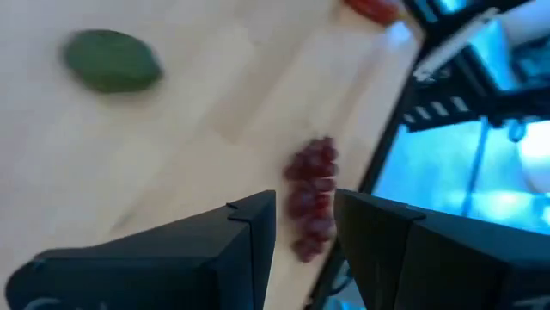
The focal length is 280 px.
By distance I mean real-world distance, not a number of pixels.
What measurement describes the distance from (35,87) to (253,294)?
275 millimetres

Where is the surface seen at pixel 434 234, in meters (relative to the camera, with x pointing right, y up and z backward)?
(0.031, -0.015, -0.054)

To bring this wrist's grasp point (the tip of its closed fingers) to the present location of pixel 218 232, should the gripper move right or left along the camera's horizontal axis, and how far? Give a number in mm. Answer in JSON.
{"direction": "left", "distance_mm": 22}

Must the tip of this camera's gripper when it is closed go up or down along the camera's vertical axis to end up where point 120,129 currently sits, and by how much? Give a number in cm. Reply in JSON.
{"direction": "up", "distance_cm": 4.6}

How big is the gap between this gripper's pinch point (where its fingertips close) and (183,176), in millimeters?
212

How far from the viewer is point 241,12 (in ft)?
1.15

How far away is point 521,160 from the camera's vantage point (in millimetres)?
2615

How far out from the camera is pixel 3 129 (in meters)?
0.22

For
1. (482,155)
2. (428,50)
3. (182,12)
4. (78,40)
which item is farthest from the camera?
(482,155)

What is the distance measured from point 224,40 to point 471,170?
7.586 ft

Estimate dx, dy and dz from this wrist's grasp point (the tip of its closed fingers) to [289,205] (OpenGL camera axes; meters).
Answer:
(0.005, -0.042, -0.251)

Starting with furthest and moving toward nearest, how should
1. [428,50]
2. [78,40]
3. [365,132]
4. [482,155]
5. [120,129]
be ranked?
[482,155] → [428,50] → [365,132] → [120,129] → [78,40]

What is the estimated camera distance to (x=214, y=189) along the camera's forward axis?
30.9 cm

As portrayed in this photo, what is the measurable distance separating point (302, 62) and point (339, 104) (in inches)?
3.40

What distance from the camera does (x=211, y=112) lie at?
316 mm

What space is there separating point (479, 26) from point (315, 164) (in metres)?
0.42

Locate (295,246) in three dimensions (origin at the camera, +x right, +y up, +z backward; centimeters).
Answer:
(2.3, -11.4, -35.9)

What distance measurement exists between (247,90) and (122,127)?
146mm

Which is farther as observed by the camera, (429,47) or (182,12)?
(429,47)

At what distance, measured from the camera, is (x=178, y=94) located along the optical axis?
29.7 cm

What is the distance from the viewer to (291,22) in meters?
0.39

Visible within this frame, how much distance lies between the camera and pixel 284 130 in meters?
0.37

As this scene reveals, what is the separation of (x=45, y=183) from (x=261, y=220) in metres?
0.24

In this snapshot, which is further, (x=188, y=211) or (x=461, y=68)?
(x=461, y=68)

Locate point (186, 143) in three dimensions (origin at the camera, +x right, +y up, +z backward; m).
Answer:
(-0.097, 0.016, -0.296)

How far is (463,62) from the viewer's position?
0.61 m

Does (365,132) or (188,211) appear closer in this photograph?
(188,211)
